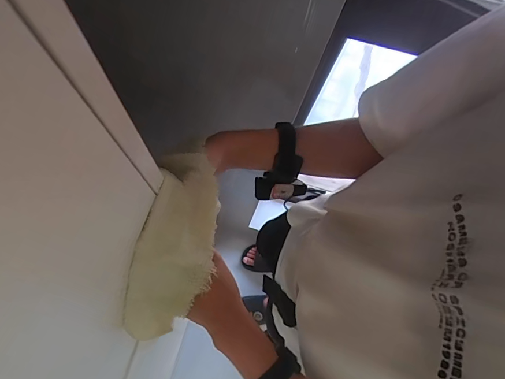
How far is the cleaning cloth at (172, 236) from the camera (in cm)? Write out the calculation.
Edge pixels: (200, 152), (154, 338)
Physical size ~ 21.2 cm
Apparent size = sqrt((200 - 154)**2 + (338 - 152)**2) = 192 px
Focal length ~ 340 px
Depth = focal length * physical size / apparent size = 340 * 21.2 / 192 = 37.5 cm
